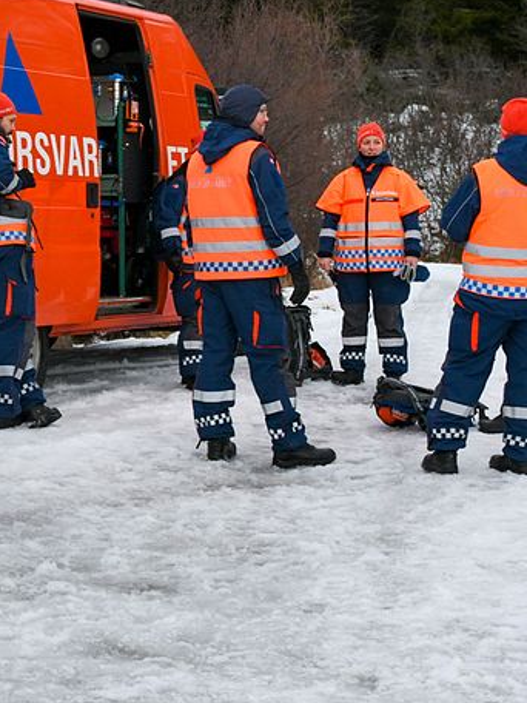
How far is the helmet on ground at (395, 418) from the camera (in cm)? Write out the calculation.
Edges: (374, 409), (414, 423)
Real size ≈ 25.2 cm
Size in pixels = √((414 - 374)² + (423 - 409)²) = 42 px
Focal length ≈ 3100 px
Depth = focal length · real size / size in pixels = 3100 · 25.2 / 42 = 1860.0 cm
